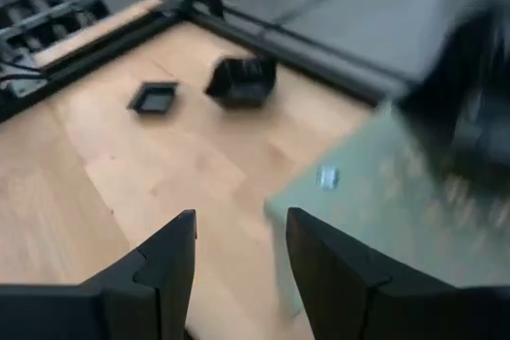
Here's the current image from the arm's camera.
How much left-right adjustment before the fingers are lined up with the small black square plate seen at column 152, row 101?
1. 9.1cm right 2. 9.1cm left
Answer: 2
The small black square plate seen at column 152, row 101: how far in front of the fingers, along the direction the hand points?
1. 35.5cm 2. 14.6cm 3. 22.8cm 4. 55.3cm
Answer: 1
